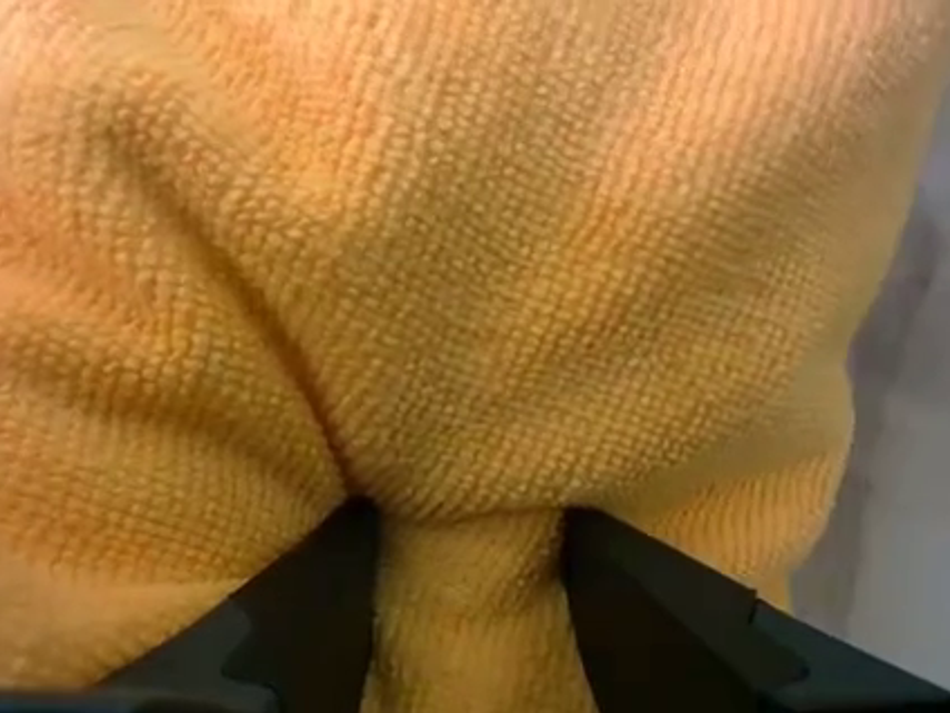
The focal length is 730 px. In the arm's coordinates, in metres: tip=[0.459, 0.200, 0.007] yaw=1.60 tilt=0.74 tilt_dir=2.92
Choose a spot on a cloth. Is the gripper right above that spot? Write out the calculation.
Cloth: pixel (162, 270)
Going straight down, the gripper lands at: (472, 537)
Error right in the picture ≈ -0.045 m
Error up in the picture ≈ 0.023 m
Picture right, in the arm's axes = (cos(yaw), sin(yaw)) = (cos(1.60), sin(1.60)) = (-0.029, 1.000)
Picture up, in the arm's axes = (-sin(yaw), cos(yaw)) = (-1.000, -0.029)
Move = error right · picture right + error up · picture up = -0.045 · (-0.029, 1.000) + 0.023 · (-1.000, -0.029) = (-0.022, -0.046) m
New position = tip + move = (0.459, 0.200) + (-0.022, -0.046) = (0.437, 0.154) m
Distance to move = √((-0.022)² + (-0.046)²) = 0.051 m
Lined up (within 0.02 m)? 0.051 ≥ 0.02, so no
